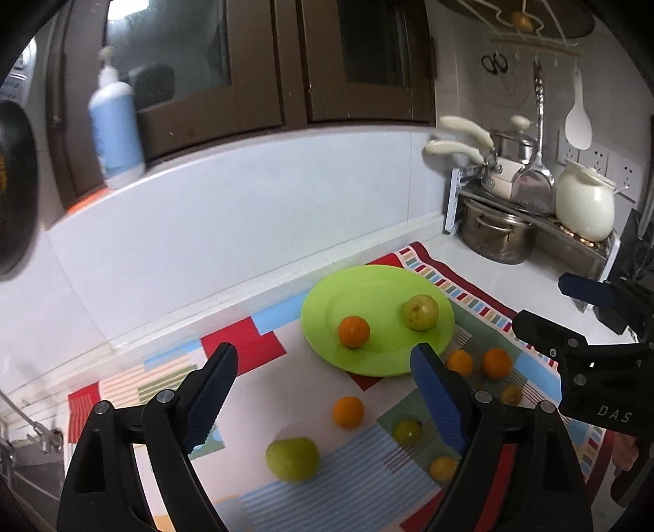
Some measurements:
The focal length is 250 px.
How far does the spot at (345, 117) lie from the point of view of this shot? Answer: Depth: 380 mm.
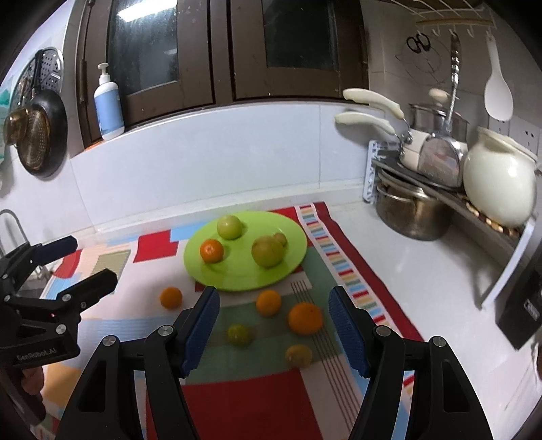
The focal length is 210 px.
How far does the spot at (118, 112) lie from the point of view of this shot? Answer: Depth: 296 mm.
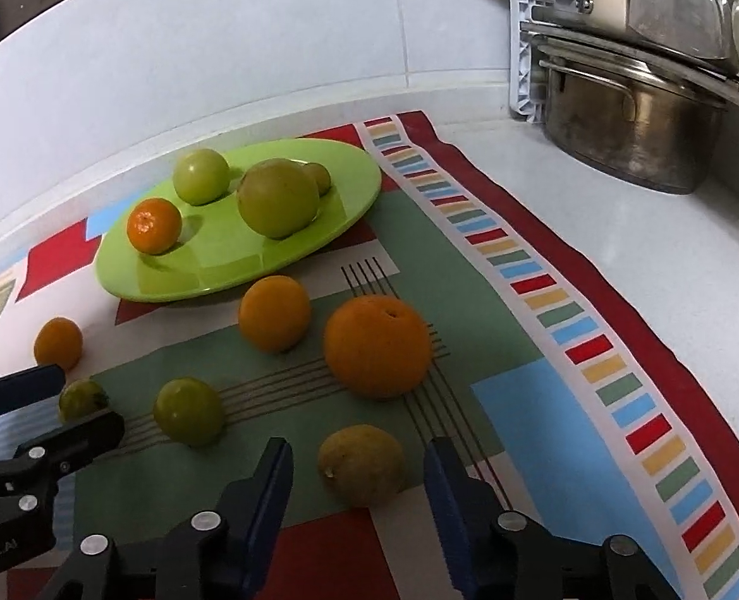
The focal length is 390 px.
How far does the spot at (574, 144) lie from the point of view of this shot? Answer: Depth: 314 mm.
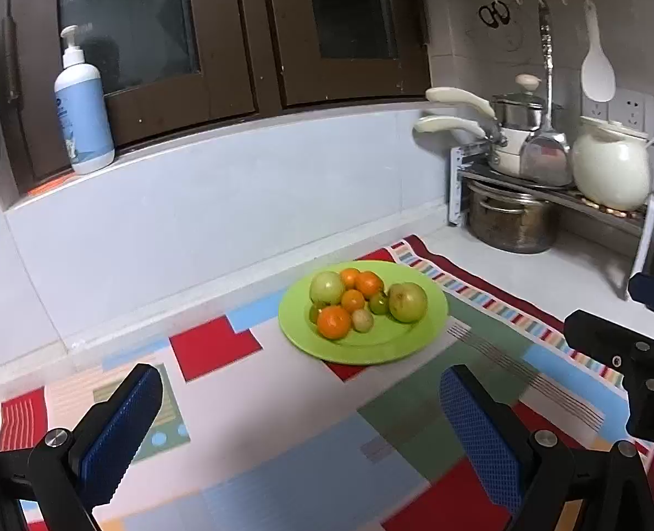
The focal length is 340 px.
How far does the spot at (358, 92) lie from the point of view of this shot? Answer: Depth: 541 mm.
